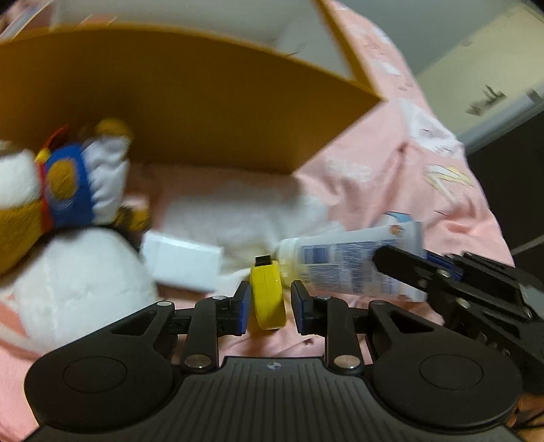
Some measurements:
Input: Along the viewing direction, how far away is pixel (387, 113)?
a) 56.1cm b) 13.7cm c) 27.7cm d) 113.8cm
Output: c) 27.7cm
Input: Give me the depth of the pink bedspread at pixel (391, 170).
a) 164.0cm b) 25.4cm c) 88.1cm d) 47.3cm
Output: b) 25.4cm
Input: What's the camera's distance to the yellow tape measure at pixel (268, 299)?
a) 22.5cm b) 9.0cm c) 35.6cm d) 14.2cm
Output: d) 14.2cm
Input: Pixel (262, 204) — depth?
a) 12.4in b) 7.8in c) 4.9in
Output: b) 7.8in
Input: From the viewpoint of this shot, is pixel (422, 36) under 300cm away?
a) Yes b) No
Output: a) Yes
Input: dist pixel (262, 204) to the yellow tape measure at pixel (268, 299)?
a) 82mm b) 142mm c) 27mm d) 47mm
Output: a) 82mm
